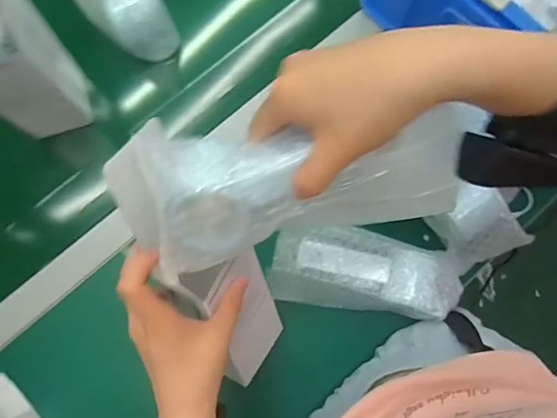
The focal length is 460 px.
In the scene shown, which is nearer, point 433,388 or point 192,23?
point 433,388

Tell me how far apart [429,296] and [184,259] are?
0.28 meters

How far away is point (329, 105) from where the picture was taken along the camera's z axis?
23.2cm

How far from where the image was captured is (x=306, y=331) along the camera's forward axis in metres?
0.52

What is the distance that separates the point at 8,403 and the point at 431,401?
43.7cm

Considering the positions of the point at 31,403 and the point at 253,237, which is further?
the point at 31,403

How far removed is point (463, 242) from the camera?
48.9 cm

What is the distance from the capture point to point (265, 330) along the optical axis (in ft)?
1.44

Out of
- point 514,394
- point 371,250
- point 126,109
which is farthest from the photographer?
point 126,109

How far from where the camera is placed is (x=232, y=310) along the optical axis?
1.141 feet

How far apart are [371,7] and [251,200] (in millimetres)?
408

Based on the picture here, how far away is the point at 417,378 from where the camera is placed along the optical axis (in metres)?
0.33

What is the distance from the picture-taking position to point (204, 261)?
0.30 metres

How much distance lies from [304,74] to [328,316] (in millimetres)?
346

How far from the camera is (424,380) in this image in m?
0.33

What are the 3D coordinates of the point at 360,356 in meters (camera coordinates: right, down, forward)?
(0.092, 0.165, 0.512)

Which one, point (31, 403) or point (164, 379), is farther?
point (31, 403)

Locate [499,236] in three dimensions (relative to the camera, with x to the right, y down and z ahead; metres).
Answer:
(0.238, 0.030, 0.492)

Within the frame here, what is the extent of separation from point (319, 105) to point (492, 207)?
329 millimetres

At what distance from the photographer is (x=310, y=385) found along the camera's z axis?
1.686 feet

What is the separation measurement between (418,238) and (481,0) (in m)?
0.26

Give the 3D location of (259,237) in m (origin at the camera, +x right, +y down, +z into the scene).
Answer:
(-0.013, 0.019, 0.297)

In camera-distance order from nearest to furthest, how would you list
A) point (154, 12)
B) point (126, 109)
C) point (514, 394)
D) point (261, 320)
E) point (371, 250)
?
point (514, 394), point (261, 320), point (371, 250), point (154, 12), point (126, 109)
